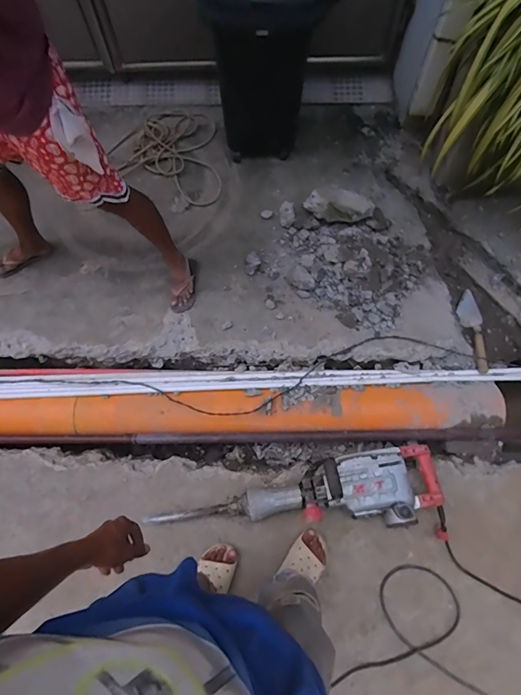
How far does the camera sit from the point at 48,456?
134.6cm

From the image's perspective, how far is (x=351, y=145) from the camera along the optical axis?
5.685 feet

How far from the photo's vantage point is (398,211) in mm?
1682

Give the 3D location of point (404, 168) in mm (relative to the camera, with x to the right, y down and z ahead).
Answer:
(628, -781, 1756)

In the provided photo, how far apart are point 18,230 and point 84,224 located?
24.1 centimetres

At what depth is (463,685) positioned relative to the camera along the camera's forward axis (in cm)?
108.5

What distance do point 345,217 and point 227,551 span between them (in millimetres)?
1205

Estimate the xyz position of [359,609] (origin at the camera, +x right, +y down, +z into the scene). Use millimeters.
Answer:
(281, 744, 1142)

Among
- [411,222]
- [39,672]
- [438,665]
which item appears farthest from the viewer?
[411,222]

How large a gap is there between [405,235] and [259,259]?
0.604 m

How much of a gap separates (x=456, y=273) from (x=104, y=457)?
1.513 metres

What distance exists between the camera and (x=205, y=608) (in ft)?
1.434

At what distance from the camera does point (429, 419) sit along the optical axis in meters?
1.391

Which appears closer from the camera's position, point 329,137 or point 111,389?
point 111,389

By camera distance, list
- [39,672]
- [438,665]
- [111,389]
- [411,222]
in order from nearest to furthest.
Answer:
[39,672] < [438,665] < [111,389] < [411,222]

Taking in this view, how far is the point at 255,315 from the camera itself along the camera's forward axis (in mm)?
1491

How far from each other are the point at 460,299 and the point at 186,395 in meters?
1.124

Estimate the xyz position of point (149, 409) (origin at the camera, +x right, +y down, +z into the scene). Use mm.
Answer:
(-398, 221, 1437)

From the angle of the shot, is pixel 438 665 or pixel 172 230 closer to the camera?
pixel 438 665

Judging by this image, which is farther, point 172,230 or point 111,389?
point 172,230

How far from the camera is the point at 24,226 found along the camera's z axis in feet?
5.043

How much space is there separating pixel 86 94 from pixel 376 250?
1549 mm

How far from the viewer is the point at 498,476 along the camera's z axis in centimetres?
128.5
